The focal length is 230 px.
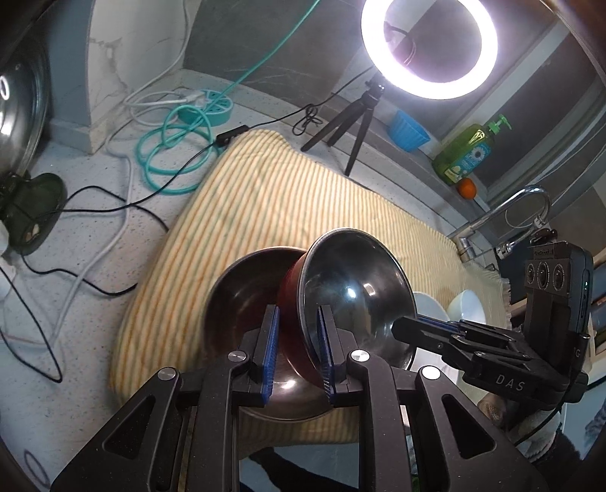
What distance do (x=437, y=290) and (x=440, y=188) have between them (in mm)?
339

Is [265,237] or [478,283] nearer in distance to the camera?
[265,237]

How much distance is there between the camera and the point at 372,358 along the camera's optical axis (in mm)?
77

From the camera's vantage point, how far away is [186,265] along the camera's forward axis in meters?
0.224

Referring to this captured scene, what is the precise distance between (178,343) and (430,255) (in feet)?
1.517

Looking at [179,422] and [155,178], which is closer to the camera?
[179,422]

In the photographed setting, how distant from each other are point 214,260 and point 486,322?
0.645m

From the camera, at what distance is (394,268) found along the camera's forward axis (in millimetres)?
169

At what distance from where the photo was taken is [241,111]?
0.442 m

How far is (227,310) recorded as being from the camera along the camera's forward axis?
0.164 metres

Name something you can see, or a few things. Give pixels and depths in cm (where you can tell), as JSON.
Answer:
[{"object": "striped cloth", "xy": [266, 204], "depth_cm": 30.3}, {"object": "coiled cable", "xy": [178, 151]}, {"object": "bowl", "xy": [353, 287], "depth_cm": 17.5}, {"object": "tripod", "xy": [353, 121], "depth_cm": 41.2}]

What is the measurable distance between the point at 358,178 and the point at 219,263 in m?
0.384

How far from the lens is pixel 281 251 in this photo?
0.637 feet

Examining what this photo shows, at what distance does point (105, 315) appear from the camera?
0.597 ft

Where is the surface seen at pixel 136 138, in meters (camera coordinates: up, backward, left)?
(0.194, -0.294, 0.281)

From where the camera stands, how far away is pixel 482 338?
14.2 centimetres

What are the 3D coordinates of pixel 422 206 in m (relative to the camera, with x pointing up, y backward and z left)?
(0.130, -0.594, -0.355)

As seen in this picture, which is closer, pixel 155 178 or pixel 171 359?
pixel 171 359
